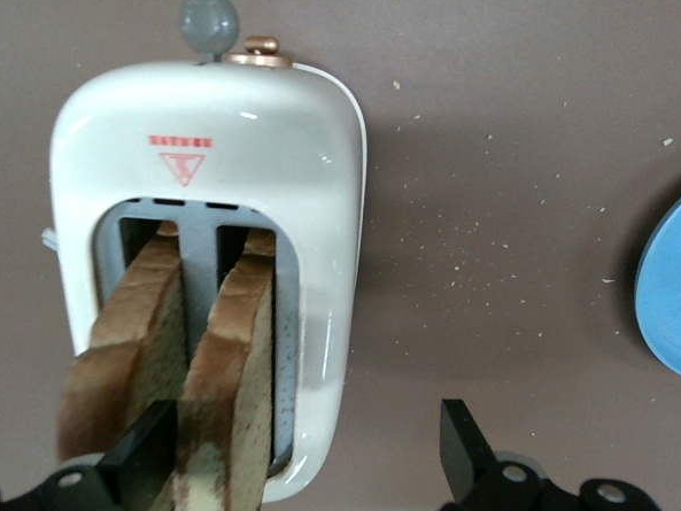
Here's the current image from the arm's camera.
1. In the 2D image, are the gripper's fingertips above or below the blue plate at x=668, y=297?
Below
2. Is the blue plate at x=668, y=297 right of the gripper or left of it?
Right
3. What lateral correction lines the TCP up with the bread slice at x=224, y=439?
Left 2.6 centimeters
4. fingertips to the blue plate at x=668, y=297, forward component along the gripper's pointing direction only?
About 18.3 centimeters
